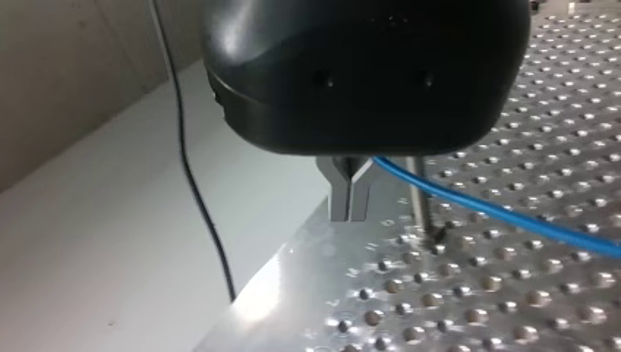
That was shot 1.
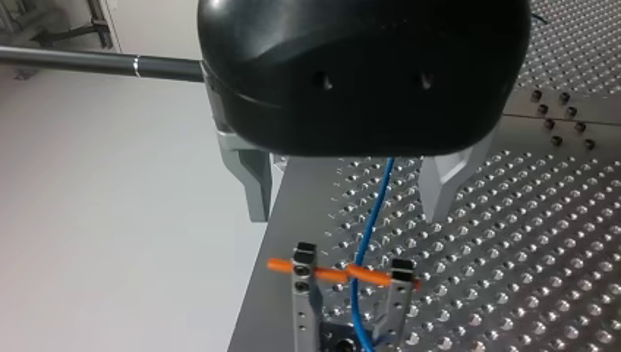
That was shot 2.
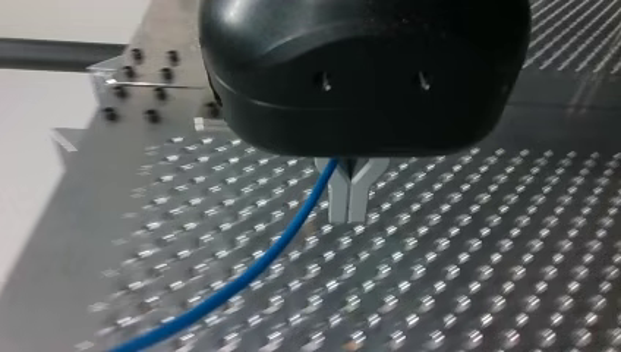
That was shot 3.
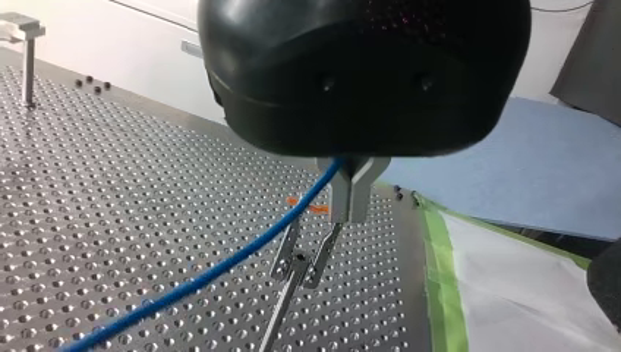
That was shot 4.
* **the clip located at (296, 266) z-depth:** 0.9ft.
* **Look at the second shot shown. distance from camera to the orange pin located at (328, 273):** 0.4ft.
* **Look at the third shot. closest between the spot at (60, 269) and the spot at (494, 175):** The spot at (60, 269).
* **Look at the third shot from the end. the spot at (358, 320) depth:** 0.5ft.
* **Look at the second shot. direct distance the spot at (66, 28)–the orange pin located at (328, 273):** 7.8ft.
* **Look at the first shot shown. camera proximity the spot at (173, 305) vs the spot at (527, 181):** The spot at (527, 181).
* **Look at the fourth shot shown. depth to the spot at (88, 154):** 1.7ft.
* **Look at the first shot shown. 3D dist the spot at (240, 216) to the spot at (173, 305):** 1.2ft.
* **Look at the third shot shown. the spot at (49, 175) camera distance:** 1.0ft.
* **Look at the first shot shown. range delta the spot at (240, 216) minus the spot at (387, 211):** 3.9ft.
